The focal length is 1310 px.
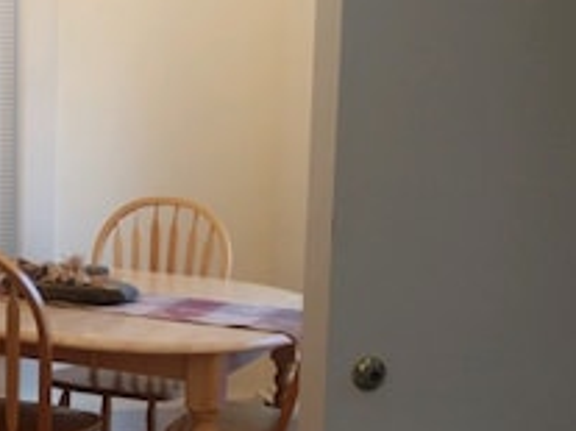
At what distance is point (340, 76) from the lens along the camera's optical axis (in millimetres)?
1899

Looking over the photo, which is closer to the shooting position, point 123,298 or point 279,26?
point 123,298

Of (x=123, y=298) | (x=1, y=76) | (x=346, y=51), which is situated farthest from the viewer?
(x=1, y=76)

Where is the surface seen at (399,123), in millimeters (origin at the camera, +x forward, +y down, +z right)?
(1941, -131, 156)

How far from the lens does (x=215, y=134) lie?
4.61m

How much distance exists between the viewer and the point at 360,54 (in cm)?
190

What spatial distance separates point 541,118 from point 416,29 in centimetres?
24

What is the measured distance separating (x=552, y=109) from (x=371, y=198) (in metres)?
0.31

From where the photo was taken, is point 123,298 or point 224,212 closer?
point 123,298

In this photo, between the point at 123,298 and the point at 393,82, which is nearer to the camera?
the point at 393,82

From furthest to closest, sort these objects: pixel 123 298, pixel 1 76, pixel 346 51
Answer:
pixel 1 76, pixel 123 298, pixel 346 51

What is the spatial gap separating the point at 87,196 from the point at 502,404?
8.63 ft

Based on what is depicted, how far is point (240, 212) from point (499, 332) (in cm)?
270

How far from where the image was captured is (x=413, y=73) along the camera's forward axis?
6.37 feet

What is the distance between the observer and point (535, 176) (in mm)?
2031

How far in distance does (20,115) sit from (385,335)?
261 centimetres

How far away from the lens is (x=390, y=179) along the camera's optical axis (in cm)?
194

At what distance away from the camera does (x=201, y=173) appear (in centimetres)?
461

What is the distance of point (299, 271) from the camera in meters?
4.59

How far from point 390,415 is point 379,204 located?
321 millimetres

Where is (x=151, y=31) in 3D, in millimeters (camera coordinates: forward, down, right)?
(4476, -628, -465)

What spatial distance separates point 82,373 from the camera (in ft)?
13.0

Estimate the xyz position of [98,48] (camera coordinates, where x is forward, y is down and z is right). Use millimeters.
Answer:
(4408, -567, -637)
